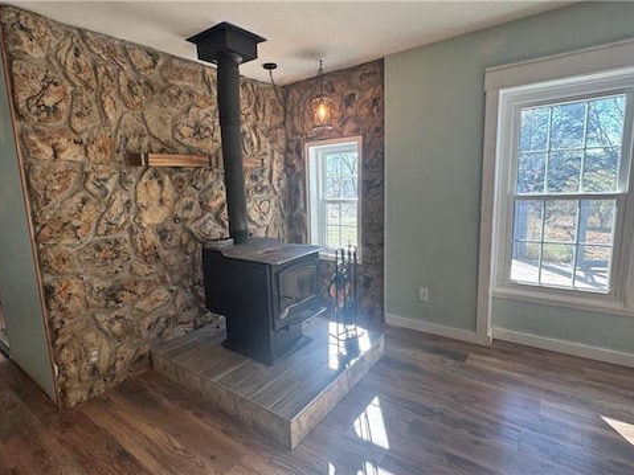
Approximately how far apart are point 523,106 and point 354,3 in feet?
5.14

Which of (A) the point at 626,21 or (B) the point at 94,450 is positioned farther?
(A) the point at 626,21

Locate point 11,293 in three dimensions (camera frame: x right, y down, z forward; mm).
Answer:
(-2307, 420, 2330)

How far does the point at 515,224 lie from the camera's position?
295cm

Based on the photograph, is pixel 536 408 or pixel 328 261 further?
pixel 328 261

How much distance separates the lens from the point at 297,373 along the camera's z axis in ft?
7.40

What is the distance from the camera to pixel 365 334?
2.82 metres

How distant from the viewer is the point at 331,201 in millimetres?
3833

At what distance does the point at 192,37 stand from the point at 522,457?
3234mm

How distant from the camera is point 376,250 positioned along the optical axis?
136 inches

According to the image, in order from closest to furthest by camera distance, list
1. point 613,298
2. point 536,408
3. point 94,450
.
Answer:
point 94,450 < point 536,408 < point 613,298

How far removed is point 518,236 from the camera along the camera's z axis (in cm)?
296

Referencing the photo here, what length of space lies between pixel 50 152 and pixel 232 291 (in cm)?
147

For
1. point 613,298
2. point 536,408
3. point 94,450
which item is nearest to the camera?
point 94,450

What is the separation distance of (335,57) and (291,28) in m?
0.73

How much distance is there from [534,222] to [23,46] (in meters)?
3.73

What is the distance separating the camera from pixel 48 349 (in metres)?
2.06

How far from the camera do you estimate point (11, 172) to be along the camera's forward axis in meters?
1.95

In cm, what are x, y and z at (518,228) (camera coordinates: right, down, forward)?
(163, -7, 296)

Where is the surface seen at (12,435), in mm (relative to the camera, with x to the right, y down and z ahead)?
(-1826, 1191, 1853)

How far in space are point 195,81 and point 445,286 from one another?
2.82 m

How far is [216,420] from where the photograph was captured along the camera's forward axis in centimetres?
205

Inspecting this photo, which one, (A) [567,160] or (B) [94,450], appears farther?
(A) [567,160]
